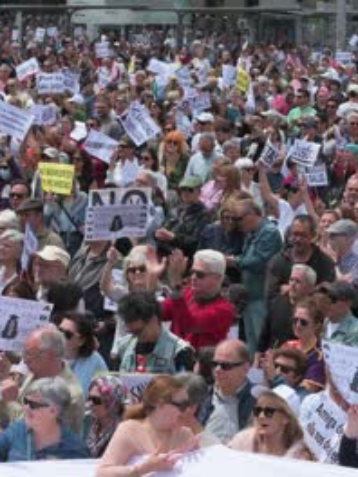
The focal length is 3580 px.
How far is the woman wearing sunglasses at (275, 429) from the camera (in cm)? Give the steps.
Edges: (227, 445), (306, 445)
Actual span ≈ 32.2 cm
Span in pixels = 306 − 227 = 79 px
Distance = focal length × actual span ÷ span in pixels = 3580 × 32.2 ÷ 79 = 1459.2 cm
